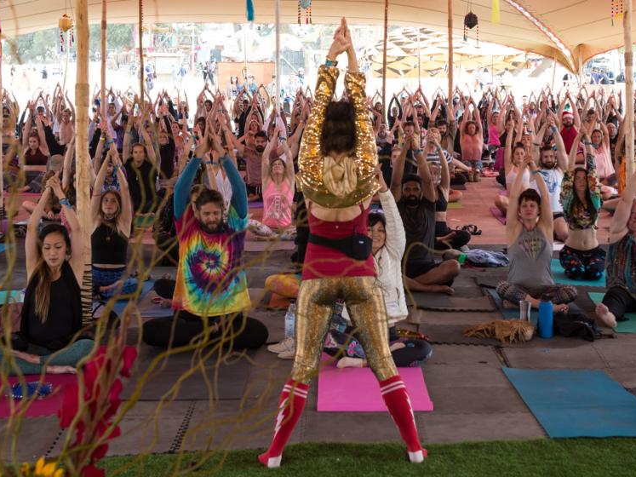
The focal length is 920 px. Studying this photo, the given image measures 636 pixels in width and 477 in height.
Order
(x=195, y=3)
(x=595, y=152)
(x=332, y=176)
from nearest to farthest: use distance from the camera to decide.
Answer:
1. (x=332, y=176)
2. (x=595, y=152)
3. (x=195, y=3)

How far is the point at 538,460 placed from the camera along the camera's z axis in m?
3.69

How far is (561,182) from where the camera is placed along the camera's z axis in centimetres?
843

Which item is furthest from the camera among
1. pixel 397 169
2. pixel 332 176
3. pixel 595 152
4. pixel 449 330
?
pixel 595 152

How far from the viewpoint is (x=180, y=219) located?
211 inches

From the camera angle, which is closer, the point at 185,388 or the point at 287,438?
the point at 287,438

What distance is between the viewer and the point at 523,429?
409 centimetres

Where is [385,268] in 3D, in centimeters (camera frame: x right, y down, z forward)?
(39, 18, 538)

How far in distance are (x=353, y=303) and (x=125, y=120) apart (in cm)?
1265

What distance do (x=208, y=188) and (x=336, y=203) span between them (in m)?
2.76

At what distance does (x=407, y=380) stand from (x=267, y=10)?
1834cm

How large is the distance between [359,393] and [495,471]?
1145mm

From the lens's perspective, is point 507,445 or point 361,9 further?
point 361,9

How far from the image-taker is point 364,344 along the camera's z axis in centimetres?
351

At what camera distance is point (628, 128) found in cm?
822

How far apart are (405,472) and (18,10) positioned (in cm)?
1967

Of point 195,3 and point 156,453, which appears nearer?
point 156,453

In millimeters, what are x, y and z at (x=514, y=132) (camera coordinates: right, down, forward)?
(3029, -1633, 14107)

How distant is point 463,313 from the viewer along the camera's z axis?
20.9 ft

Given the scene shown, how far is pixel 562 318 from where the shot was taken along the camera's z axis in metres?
5.71

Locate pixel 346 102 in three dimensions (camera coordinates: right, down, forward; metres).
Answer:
(0.11, -0.51, 3.49)

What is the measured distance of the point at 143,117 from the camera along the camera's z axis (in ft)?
23.6

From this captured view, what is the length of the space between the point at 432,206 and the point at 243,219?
2.52 m
